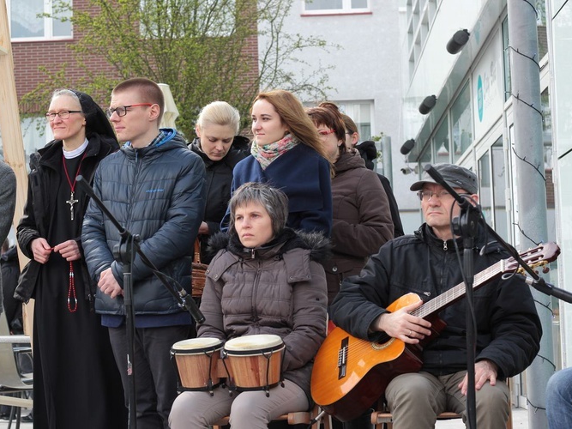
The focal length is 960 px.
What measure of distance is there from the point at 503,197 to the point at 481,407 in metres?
7.50

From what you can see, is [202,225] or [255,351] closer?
[255,351]

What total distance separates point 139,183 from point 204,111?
1.02 meters

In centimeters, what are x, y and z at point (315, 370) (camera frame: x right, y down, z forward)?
(15, 82, 506)

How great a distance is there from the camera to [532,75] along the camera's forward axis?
5.97 meters

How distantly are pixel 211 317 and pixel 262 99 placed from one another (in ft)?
4.60

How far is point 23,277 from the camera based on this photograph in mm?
5861

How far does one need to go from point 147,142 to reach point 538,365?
2.73 metres

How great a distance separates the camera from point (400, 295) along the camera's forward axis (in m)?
5.05

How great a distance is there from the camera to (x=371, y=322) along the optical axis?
4.79 m

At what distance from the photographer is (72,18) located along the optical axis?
18268 millimetres

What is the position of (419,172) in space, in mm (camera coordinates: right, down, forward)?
(2955, -938, 21269)

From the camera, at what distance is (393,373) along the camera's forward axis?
4780 millimetres

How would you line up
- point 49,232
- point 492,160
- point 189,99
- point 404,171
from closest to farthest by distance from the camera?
point 49,232 < point 492,160 < point 189,99 < point 404,171

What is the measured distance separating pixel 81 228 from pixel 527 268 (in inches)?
114

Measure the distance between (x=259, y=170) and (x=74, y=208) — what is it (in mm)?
1172

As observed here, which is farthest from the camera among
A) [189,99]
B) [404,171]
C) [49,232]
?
[404,171]

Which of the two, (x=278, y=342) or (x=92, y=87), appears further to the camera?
(x=92, y=87)

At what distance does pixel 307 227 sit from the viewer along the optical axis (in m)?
5.55

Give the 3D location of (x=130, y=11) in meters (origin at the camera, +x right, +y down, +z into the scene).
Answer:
(-2.86, -3.73, 17.66)

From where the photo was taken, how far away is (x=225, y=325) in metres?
5.23

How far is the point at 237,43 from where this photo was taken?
18335 millimetres

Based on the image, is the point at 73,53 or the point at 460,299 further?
the point at 73,53
